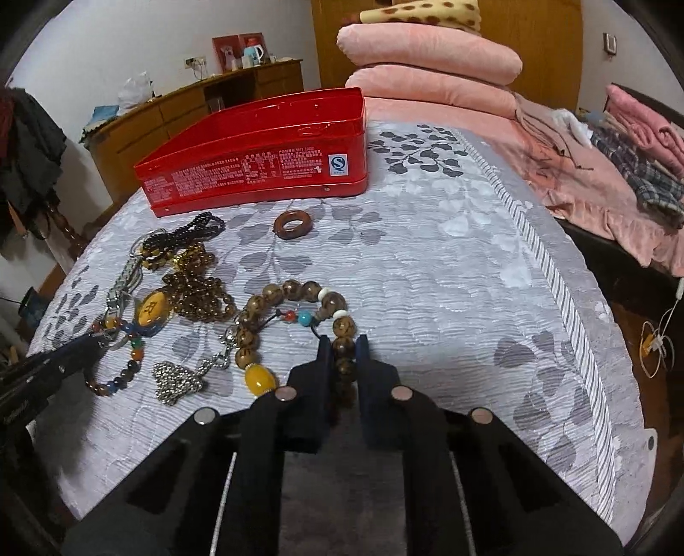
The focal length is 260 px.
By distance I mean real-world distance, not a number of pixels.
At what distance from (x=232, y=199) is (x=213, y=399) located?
184mm

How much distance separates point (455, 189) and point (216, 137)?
0.377 m

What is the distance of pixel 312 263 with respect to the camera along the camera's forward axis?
0.558 feet

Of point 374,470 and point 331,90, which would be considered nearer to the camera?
point 374,470

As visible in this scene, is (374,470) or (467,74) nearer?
(374,470)

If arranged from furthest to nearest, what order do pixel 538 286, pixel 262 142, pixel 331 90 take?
pixel 331 90, pixel 262 142, pixel 538 286

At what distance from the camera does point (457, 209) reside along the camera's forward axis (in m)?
0.199

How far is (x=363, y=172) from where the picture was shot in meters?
0.212

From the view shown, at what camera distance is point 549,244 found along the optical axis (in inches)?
6.48

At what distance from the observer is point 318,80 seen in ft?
10.244

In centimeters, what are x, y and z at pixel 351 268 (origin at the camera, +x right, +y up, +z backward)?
(0.5, 0.7, -16.4)

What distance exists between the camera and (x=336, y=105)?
341 mm

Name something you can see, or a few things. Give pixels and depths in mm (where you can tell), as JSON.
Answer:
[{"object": "brown wooden bead bracelet", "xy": [295, 325]}, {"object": "bedspread", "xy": [428, 265], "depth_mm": 160}, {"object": "red tin", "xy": [257, 150], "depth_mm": 191}]

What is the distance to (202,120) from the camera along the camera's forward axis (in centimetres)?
31.0

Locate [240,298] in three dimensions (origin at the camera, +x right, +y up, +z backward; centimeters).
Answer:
(-6.4, -1.1, -15.5)

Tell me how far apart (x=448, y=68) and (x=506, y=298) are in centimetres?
89.5

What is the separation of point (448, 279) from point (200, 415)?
0.474ft

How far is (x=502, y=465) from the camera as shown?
45 mm
